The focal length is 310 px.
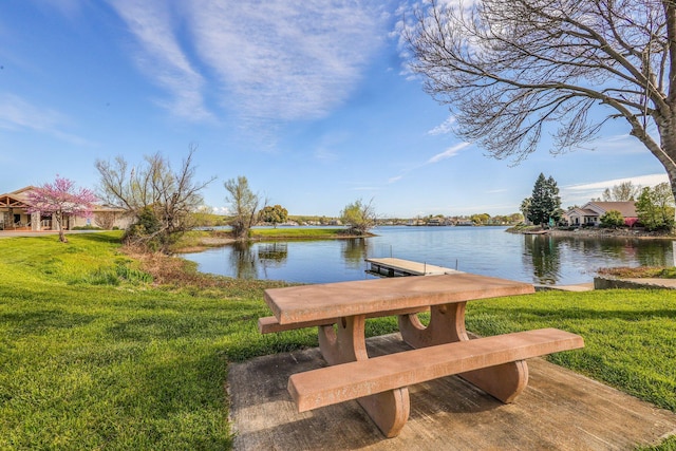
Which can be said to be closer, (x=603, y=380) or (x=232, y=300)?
(x=603, y=380)

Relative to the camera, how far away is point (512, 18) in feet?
16.0

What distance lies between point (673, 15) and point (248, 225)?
138 ft

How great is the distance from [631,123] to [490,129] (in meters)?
2.06

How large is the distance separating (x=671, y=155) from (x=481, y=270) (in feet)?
43.9

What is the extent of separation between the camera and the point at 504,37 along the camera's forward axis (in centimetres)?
529

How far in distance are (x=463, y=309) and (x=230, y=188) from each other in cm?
4464

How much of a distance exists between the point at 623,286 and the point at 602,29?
23.5 ft

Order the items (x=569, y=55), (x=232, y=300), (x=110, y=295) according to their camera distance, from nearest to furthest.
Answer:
(x=569, y=55) → (x=110, y=295) → (x=232, y=300)

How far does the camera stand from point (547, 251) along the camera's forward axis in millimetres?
25969

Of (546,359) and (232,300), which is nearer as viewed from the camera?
(546,359)

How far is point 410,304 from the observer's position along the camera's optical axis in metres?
2.23

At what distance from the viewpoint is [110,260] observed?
13.9 metres

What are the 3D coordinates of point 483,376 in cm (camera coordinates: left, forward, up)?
(-116, 251, -121)

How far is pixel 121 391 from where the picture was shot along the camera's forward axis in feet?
7.98

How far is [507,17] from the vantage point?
4.91 metres

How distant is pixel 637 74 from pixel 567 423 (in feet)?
18.6

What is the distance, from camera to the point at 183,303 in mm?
6555

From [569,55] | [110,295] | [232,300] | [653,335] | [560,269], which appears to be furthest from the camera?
[560,269]

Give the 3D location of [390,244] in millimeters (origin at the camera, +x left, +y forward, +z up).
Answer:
(-6067, 36500, -2206)

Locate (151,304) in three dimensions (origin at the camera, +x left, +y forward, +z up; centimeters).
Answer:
(358, 604, -152)

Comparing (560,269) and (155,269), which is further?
(560,269)

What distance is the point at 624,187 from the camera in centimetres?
5991
